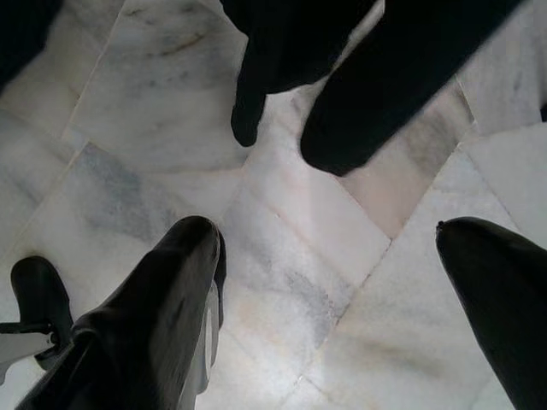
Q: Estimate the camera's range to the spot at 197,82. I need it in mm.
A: 618 millimeters
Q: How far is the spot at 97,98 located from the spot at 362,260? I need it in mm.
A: 561 millimeters
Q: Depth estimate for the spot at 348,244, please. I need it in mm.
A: 651 millimeters
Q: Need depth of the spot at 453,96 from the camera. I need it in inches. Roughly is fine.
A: 27 inches
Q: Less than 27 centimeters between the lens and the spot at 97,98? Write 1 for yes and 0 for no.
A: 0
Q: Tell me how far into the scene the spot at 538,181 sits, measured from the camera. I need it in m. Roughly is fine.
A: 0.71 meters
